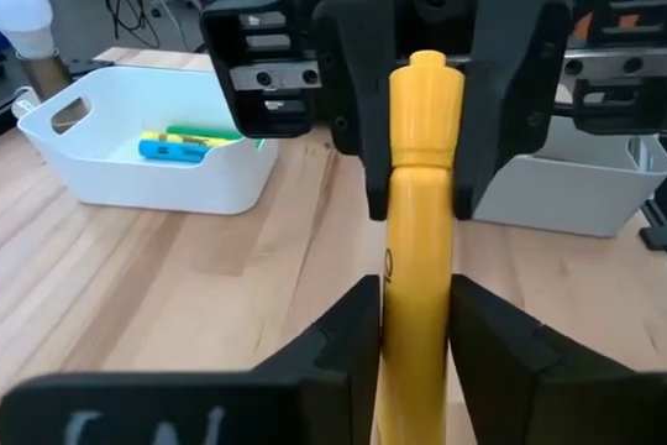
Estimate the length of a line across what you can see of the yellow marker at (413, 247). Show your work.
Real size ≈ 1.5 cm
Edge pixels: (388, 247), (451, 249)
Size in the image = √((451 − 388)² + (249 − 247)²) = 63 px
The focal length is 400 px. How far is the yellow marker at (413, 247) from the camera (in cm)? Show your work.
Distance from the camera = focal length × real size ÷ size in the image = 400 × 1.5 ÷ 63 = 9.5 cm
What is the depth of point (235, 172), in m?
0.354
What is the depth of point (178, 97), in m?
0.439
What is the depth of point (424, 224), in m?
0.097
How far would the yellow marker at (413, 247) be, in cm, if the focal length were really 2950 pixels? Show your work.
Distance from the camera = focal length × real size ÷ size in the image = 2950 × 1.5 ÷ 63 = 70.2 cm
